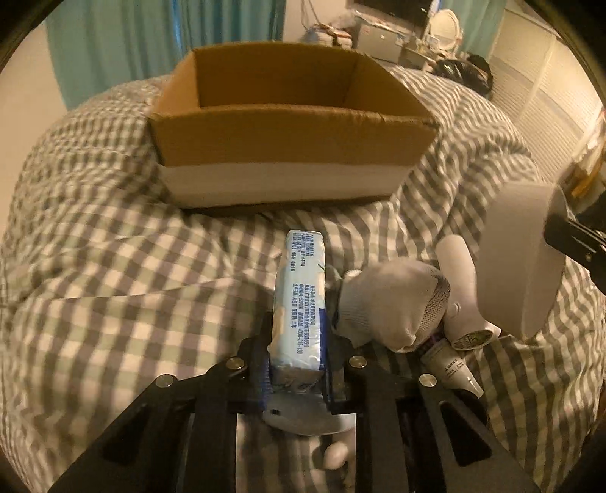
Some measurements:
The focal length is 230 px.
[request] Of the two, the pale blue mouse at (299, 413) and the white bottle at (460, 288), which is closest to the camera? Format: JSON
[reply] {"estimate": "pale blue mouse"}
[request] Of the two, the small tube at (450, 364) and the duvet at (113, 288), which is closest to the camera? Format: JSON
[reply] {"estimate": "duvet"}
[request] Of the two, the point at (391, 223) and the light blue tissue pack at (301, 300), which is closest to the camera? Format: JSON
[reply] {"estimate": "light blue tissue pack at (301, 300)"}
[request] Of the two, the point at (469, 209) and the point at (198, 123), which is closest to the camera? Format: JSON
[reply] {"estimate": "point at (198, 123)"}
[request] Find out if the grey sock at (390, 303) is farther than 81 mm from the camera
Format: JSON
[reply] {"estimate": true}
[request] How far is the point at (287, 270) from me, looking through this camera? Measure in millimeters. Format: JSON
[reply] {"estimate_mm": 105}
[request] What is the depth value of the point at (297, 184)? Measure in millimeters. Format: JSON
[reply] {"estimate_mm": 173}
